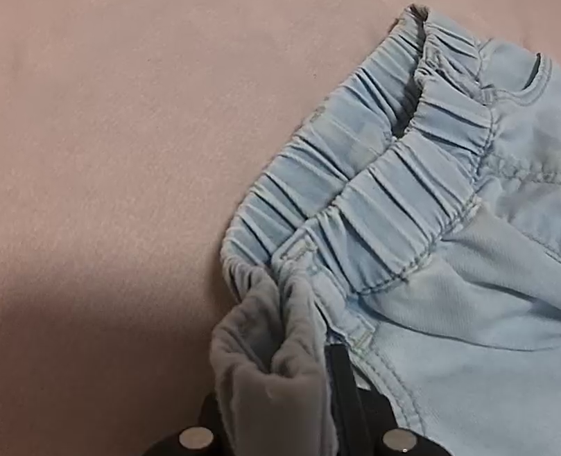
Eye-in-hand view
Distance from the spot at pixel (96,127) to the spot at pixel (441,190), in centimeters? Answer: 11.9 cm
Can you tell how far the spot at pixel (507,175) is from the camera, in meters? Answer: 0.152 m
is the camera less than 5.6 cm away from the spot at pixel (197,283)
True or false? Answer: false
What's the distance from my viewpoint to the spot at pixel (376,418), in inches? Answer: 3.3 in
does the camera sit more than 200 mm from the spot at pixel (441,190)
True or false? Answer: false
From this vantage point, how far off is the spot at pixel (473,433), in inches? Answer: 4.6 in
